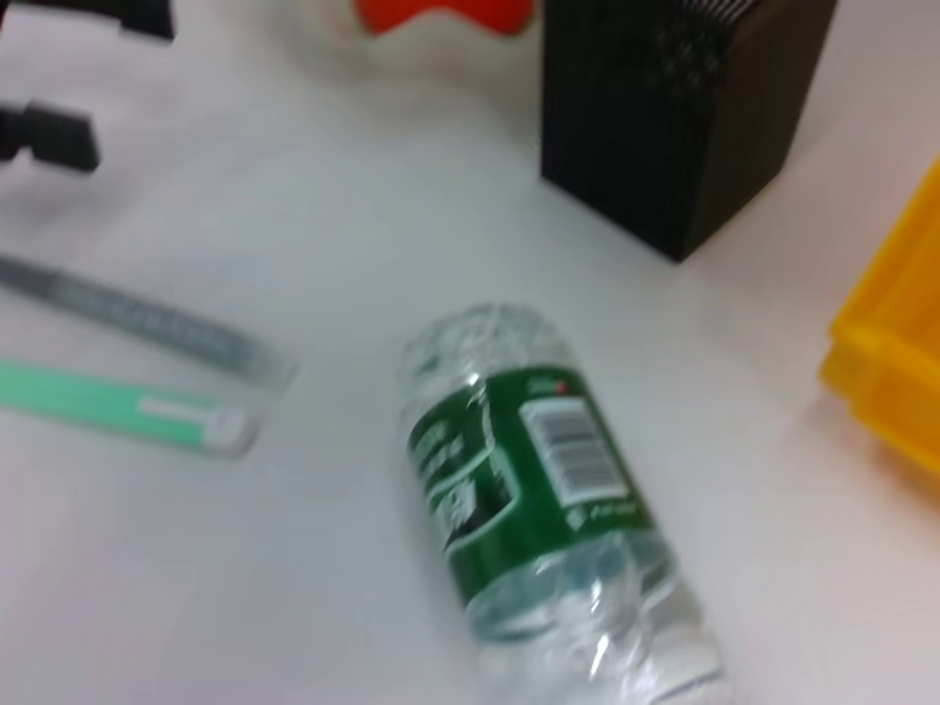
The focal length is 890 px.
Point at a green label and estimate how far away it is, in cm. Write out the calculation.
Pixel: (507, 470)
Endpoints: (429, 510), (610, 437)
Apparent size = sqrt((610 - 429)^2 + (510 - 437)^2) = 195 px
Real size ≈ 5.4 cm
Depth = focal length * real size / apparent size = 890 * 5.4 / 195 = 24.6 cm
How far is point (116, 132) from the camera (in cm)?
40.0
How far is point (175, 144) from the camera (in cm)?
39.4
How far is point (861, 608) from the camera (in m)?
0.270
